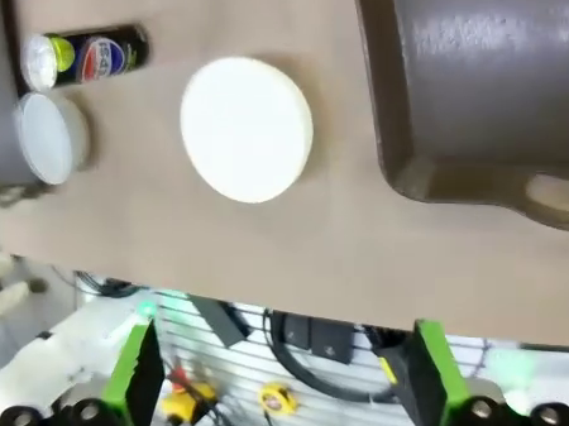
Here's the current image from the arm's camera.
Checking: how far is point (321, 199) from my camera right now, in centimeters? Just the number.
38.3
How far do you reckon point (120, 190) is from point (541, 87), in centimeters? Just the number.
44.5
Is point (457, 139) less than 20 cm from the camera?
No.
